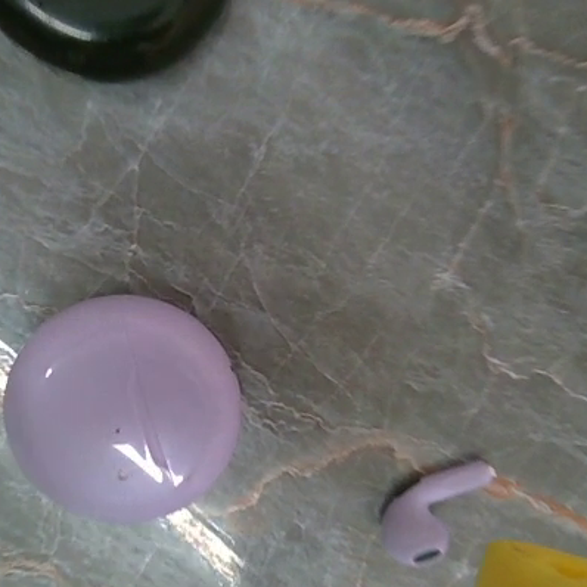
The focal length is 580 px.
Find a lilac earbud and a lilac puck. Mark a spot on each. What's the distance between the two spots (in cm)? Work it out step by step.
Lilac earbud: at (413, 534), depth ≈ 13.5 cm
Lilac puck: at (123, 412), depth ≈ 11.5 cm
Gap across the image ≈ 7.1 cm
Depth gap = 13.5 - 11.5 = 2.0 cm
Total distance = √(gap across the image² + depth gap²) = √(7.1² + 2.0²) = 7.4 cm
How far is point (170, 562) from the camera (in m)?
0.146
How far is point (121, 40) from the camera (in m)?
0.103
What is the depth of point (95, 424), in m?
0.115
